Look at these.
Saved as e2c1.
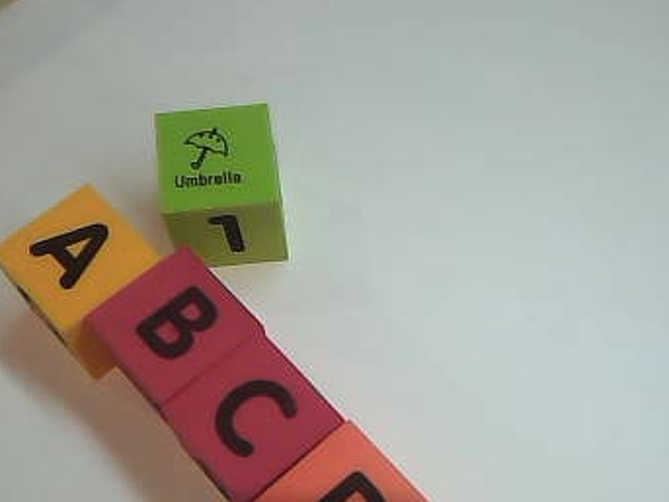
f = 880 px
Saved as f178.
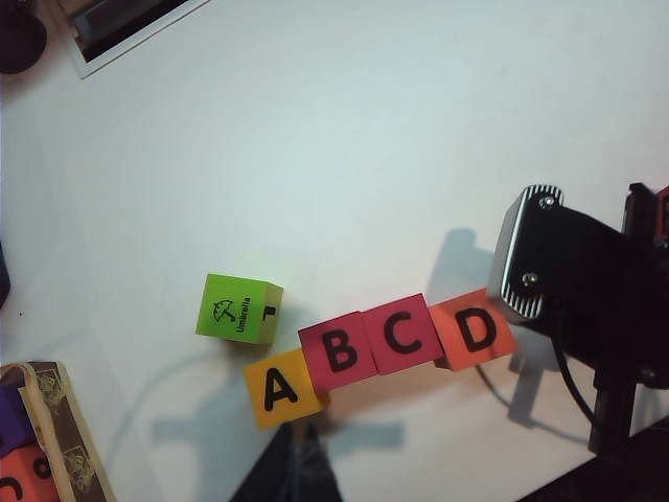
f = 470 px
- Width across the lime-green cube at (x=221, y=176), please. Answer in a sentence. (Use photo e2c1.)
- I'd say 2.0 inches.
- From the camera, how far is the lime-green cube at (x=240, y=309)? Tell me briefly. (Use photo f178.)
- Somewhere near 15.0 inches.
